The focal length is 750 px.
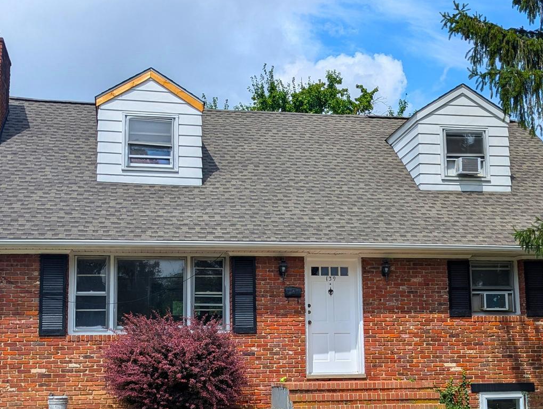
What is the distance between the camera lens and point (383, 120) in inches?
662

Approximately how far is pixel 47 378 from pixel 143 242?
250cm

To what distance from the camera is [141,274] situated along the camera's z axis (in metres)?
11.9

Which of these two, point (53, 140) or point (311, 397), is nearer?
point (311, 397)

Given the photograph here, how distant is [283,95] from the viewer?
25.4 m

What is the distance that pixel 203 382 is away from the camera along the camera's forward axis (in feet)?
35.1

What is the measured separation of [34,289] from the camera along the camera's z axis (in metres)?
11.3

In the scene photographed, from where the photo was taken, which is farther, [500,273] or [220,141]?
[220,141]

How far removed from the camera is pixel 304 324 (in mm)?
11989

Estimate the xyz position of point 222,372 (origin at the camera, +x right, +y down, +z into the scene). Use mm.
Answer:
(-736, 2511, 10995)

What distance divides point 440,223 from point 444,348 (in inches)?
84.6

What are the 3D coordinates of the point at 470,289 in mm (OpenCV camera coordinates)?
(3388, 1438, 12515)

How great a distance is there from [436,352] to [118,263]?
212 inches

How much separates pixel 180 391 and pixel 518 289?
237 inches

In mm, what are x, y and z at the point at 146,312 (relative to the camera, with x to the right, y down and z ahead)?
(-1981, 1712, 11800)

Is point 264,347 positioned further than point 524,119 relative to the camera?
Yes

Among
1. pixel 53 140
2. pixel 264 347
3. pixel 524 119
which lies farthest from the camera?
pixel 53 140

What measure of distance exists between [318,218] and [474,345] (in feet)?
11.1

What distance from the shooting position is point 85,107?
1553 centimetres

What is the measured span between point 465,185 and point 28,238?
309 inches

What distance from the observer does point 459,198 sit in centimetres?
1377

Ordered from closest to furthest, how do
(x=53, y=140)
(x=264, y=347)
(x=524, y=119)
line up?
1. (x=524, y=119)
2. (x=264, y=347)
3. (x=53, y=140)

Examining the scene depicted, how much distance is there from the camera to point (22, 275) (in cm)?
1136
